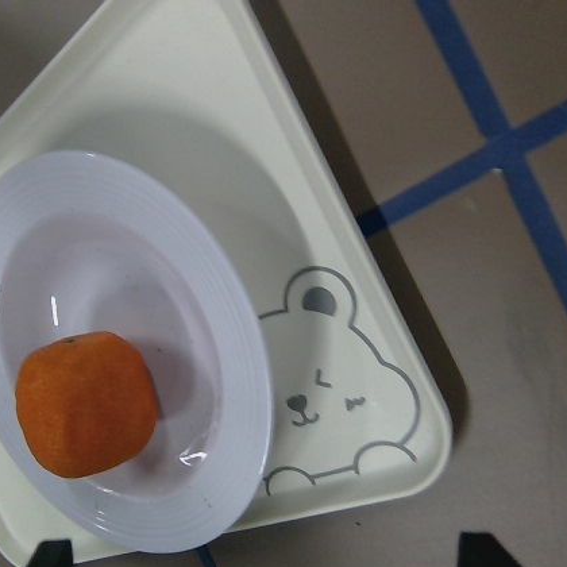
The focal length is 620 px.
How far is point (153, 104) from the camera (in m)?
0.302
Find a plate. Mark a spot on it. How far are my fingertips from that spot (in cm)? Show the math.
Where the fingertips would meet: pixel (262, 554), depth: about 16.0 cm
Plate: pixel (81, 246), depth: about 32.6 cm
Forward = object depth - fingertip depth = 32.6 - 16.0 = 16.6 cm
Right of the fingertips: about -8.3 cm
Down from the fingertips: about -9.8 cm
Straight-line distance = sqrt(forward^2 + right^2 + down^2) = sqrt(16.6^2 + (-8.3)^2 + (-9.8)^2) = 21.0 cm
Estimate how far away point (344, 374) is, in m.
0.287
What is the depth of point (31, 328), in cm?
36.1
